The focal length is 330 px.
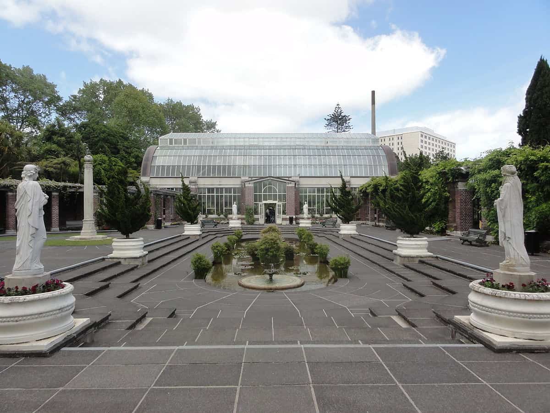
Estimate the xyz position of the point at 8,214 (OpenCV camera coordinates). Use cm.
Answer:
(-1802, 57, 2209)

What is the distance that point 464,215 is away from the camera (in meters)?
17.6

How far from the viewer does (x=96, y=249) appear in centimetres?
1303

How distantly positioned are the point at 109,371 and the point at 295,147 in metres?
38.9

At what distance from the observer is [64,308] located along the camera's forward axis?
414 centimetres

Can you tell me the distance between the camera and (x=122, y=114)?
48656 mm

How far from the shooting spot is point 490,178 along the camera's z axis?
14.2m

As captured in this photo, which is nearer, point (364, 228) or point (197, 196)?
point (364, 228)

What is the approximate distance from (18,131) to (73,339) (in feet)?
96.1

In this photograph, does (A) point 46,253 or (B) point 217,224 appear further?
(B) point 217,224

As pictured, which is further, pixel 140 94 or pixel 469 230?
pixel 140 94

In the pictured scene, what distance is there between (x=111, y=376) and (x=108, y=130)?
43602mm

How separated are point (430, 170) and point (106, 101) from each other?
4984cm

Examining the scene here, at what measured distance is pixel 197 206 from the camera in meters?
21.1

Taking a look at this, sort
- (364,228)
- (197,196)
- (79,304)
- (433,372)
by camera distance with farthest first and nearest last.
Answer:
(197,196)
(364,228)
(79,304)
(433,372)

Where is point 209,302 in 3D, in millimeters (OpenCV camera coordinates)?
(-1444, 2108, 7176)

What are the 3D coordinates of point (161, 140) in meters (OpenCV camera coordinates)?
(-14.87, -8.58, 42.66)

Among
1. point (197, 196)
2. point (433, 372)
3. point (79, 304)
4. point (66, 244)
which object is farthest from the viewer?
point (197, 196)

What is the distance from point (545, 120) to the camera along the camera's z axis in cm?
2223

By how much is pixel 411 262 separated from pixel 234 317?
699 cm

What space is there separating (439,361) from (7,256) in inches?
538

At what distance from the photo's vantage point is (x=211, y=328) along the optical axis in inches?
207

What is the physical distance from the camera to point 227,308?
22.0 feet
